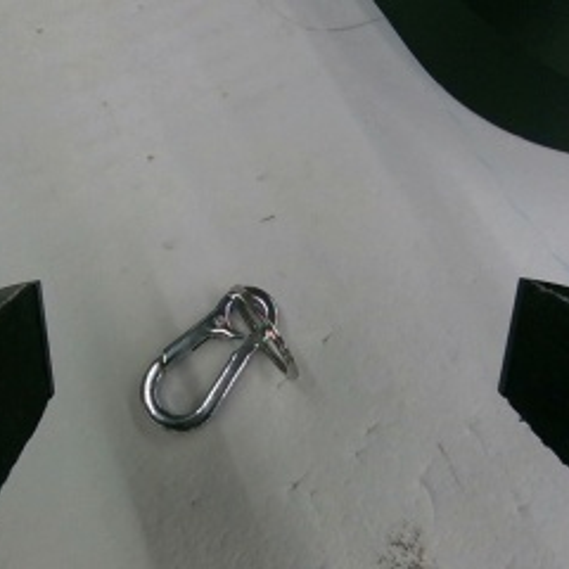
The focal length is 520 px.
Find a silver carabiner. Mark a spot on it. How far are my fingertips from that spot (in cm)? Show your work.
Where the fingertips would meet: at (260, 314), depth: about 11.2 cm
Silver carabiner: at (247, 299), depth: about 15.0 cm
Forward = object depth - fingertip depth = 15.0 - 11.2 = 3.8 cm
Right of the fingertips: about -0.1 cm
Down from the fingertips: about -0.2 cm
Distance = sqrt(forward^2 + right^2 + down^2) = sqrt(3.8^2 + (-0.1)^2 + (-0.2)^2) = 3.8 cm
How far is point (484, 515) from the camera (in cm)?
13.9
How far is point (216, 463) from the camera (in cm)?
14.3
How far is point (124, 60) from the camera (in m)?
0.184
